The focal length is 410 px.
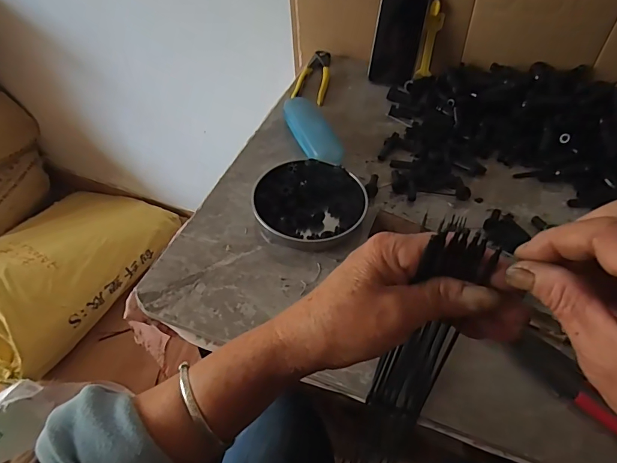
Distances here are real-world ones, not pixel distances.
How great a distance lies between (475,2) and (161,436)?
29.86 inches

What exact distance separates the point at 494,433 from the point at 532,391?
6.2cm

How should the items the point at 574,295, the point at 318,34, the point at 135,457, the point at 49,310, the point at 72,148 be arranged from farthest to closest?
the point at 72,148
the point at 49,310
the point at 318,34
the point at 135,457
the point at 574,295

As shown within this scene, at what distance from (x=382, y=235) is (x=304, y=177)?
1.011ft

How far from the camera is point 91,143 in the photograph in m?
1.435

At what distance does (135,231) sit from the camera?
4.313ft

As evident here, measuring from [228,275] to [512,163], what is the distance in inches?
17.55

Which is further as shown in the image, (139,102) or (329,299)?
(139,102)

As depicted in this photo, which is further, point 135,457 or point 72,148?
point 72,148

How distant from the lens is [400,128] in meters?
0.660

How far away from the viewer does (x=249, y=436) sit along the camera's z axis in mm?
534

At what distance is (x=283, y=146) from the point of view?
62.3cm

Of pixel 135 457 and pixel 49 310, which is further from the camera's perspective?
pixel 49 310

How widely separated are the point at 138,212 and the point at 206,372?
48.31 inches

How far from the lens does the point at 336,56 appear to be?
0.813 m

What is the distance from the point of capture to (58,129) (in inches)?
55.98

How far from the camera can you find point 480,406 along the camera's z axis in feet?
1.247

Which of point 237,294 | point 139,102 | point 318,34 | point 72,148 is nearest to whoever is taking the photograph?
point 237,294

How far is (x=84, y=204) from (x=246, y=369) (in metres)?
1.378

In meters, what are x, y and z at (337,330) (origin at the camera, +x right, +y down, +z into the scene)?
(0.016, 0.054, 0.224)

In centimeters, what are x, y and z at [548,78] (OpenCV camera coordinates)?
(39.3, -25.0, 67.2)

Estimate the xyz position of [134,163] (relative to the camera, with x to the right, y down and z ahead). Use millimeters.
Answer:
(-621, -242, 1457)

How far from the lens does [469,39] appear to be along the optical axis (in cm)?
71.9
